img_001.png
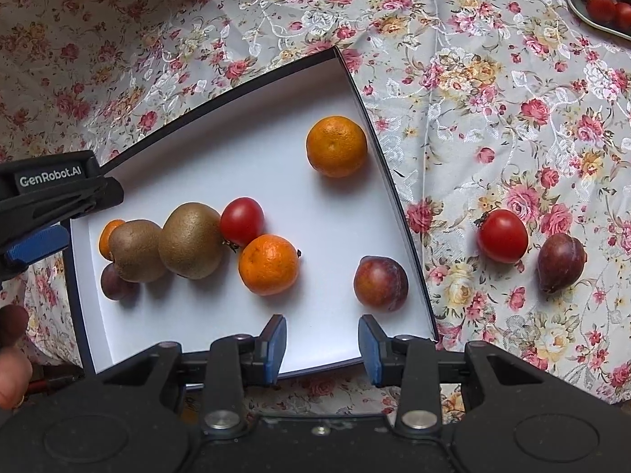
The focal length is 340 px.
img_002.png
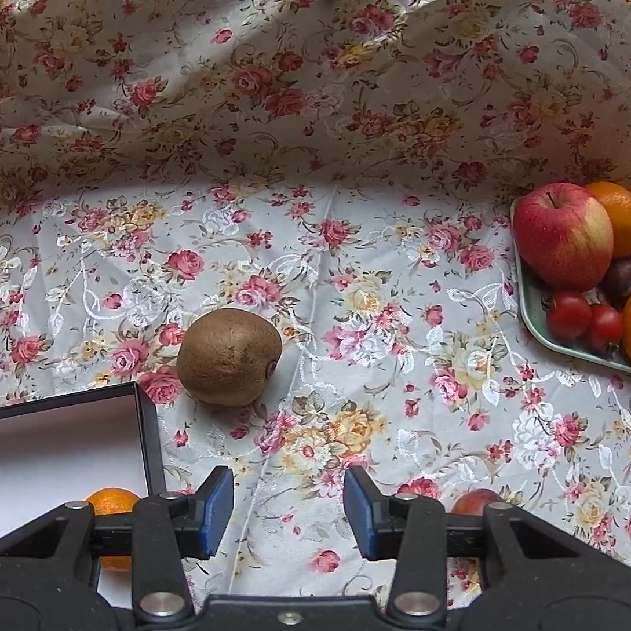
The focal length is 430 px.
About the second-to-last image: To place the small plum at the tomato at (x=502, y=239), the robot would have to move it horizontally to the right in the image.
